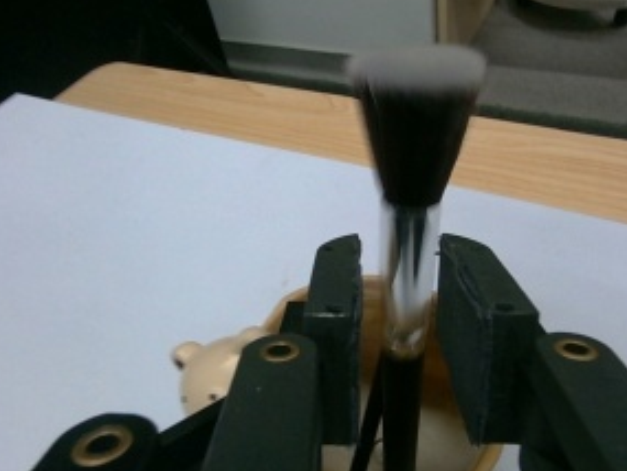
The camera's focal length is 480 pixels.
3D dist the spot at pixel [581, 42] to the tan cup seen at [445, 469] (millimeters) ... 1636
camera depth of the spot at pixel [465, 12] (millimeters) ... 1384
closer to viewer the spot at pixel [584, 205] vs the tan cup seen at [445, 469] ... tan cup seen at [445, 469]
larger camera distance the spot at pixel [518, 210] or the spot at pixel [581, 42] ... spot at pixel [581, 42]
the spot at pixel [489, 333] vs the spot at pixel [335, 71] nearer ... spot at pixel [489, 333]
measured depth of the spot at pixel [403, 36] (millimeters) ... 1337
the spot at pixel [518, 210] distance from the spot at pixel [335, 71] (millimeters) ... 1364
